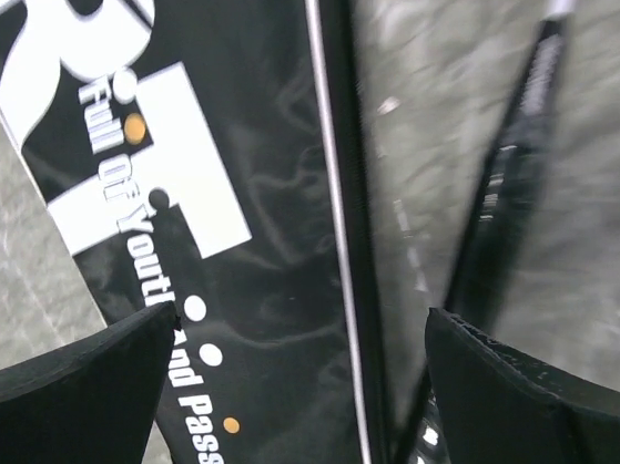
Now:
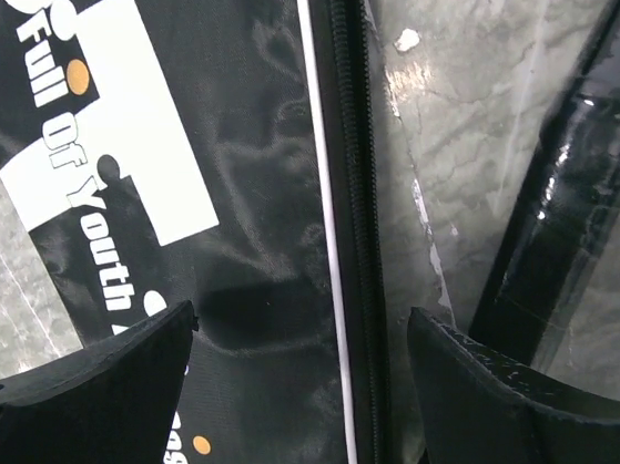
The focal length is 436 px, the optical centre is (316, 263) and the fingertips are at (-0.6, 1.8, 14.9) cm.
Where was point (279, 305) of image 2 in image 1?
[299, 300]
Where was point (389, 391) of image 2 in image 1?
[383, 361]
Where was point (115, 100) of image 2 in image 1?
[168, 146]
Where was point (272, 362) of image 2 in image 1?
[294, 344]
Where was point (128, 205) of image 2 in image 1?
[174, 227]
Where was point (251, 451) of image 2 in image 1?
[275, 426]
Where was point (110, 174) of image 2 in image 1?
[160, 203]
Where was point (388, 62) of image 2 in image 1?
[376, 120]
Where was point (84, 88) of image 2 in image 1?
[140, 136]
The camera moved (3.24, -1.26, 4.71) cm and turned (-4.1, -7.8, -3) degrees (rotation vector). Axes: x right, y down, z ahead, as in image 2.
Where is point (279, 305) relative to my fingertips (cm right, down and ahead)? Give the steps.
Same point in image 1: (299, 300)
Lens distortion: small
Without the rotation = (299, 300) rotated by (4.1, 7.8, 3) degrees = (357, 269)
Parallax in x = 357 - 279 = 78 px
Pixels from centre = 357 - 316 = 41 px
Depth = (focal length × move right - pixels from centre × move ahead) / parallax = (436 × 3.24 - 41 × 4.71) / 78 = (1412.64 - 193.11) / 78 = 1219.53 / 78 = 15.6 cm
Right of the camera = (x - centre x) × depth / focal length = (279 - 316) × 15.6 / 436 = -1.3 cm
Down from the camera = (y - centre y) × depth / focal length = (305 - 263) × 15.6 / 436 = 1.5 cm
Offset = (right, down, depth) - fingertips = (-1.3, 1.5, 15.6) - (-0.6, 1.8, 14.9) = (-0.7, -0.3, 0.7) cm
Would closing now pinch that exact spot? maybe
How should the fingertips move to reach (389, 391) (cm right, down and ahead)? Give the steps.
Same point in image 1: (383, 361)
Lens distortion: small
Without the rotation = (383, 361) rotated by (4.1, 7.8, 3) degrees = (439, 336)
Parallax in y = 336 - 391 = -55 px
Pixels from centre = 336 - 263 = 73 px
Depth = (focal length × move down - pixels from centre × move ahead) / parallax = (436 × (-1.26) - 73 × 4.71) / (-55) = (-549.36 - 343.83) / (-55) = -893.19 / (-55) = 16.2 cm
Right of the camera = (x - centre x) × depth / focal length = (389 - 316) × 16.2 / 436 = 2.7 cm
Down from the camera = (y - centre y) × depth / focal length = (391 - 263) × 16.2 / 436 = 4.8 cm
Offset = (right, down, depth) - fingertips = (2.7, 4.8, 16.2) - (-0.6, 1.8, 14.9) = (3.3, 3.0, 1.3) cm
Would closing now pinch that exact spot? no
